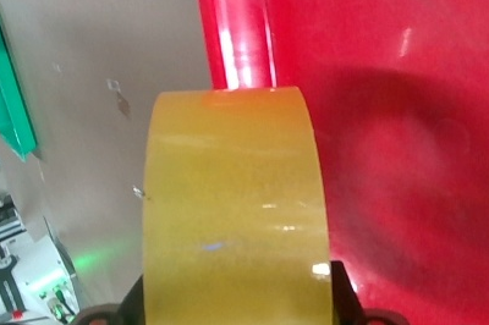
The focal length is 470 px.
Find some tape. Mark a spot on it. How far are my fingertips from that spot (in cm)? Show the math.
Where the fingertips would meet: at (251, 284), depth ≈ 16.4 cm
Tape: at (237, 284), depth ≈ 11.8 cm
Forward = object depth − fingertip depth = 11.8 − 16.4 = -4.6 cm
Right of the fingertips ≈ 0.0 cm
Down from the fingertips ≈ -1.7 cm
Distance = √(forward² + right² + down²) = √((-4.6)² + 0.0² + (-1.7)²) = 4.9 cm
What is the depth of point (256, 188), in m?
0.125
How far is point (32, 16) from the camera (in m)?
0.659
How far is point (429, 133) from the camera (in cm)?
20.1
